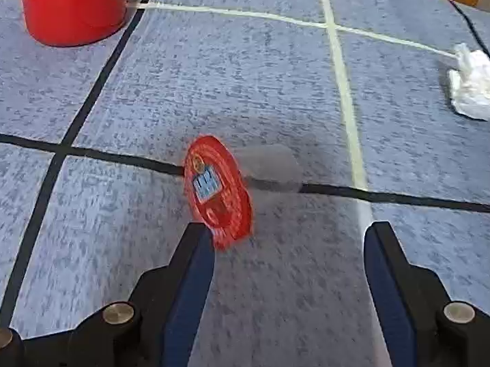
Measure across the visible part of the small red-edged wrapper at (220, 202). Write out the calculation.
Actual size ≈ 4.5 cm
Opposite edges: (196, 139), (235, 241)
Size in the image = √((235 - 196)² + (241 - 139)²) = 109 px
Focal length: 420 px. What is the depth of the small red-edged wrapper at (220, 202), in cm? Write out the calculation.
Depth = focal length · actual size / size in the image = 420 · 4.5 / 109 = 17.3 cm
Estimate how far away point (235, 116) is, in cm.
23.9
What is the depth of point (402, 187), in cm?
22.1
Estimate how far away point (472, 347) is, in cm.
6.5
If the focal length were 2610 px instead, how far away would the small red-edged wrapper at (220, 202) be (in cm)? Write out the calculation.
Depth = focal length · actual size / size in the image = 2610 · 4.5 / 109 = 107.8 cm
